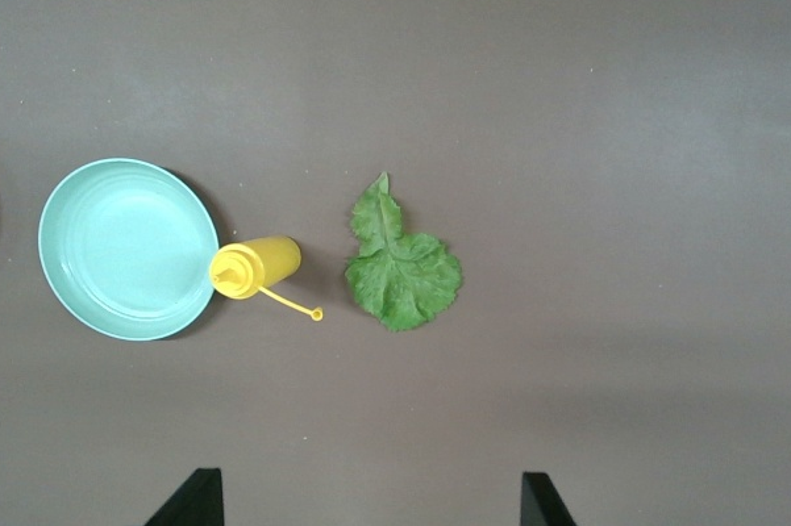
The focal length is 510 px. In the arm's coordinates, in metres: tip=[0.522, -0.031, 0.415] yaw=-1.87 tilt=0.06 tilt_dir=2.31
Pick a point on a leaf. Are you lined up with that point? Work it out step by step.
Leaf: at (404, 279)
Spot straight below the gripper: (407, 291)
Error right in the picture: about -0.003 m
Error up in the picture: about 0.013 m
Picture right, in the arm's axes = (cos(yaw), sin(yaw)) = (cos(-1.87), sin(-1.87)) = (-0.295, -0.956)
Picture up, in the arm's axes = (-sin(yaw), cos(yaw)) = (0.956, -0.295)
Move = error right * picture right + error up * picture up = -0.003 * (-0.295, -0.956) + 0.013 * (0.956, -0.295) = (0.013, -0.001) m
Goal = tip + move = (0.522, -0.031) + (0.013, -0.001) = (0.535, -0.032) m
Distance to move = sqrt(0.013^2 + (-0.001)^2) = 0.013 m
Lined up (within 0.02 m)? 0.013 < 0.02, so yes
